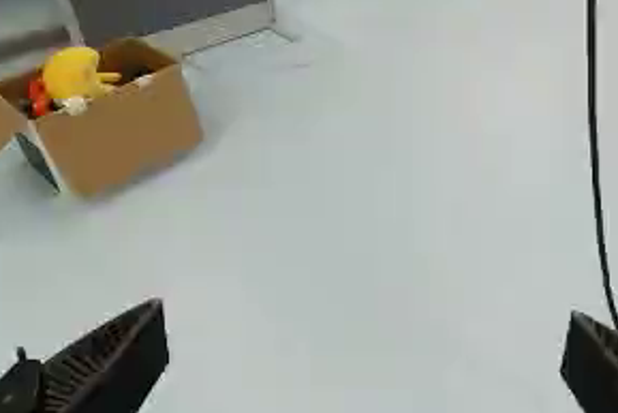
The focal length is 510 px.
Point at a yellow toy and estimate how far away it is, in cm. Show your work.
Location: (71, 75)
Edge pixels: (53, 101), (99, 55)
Apparent size = sqrt((99 - 53)^2 + (101 - 55)^2) = 65 px
Real size: about 18.0 cm
Depth = focal length * real size / apparent size = 510 * 18.0 / 65 = 141.2 cm
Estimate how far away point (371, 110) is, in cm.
207.7
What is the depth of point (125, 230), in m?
1.529
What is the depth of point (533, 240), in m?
1.511
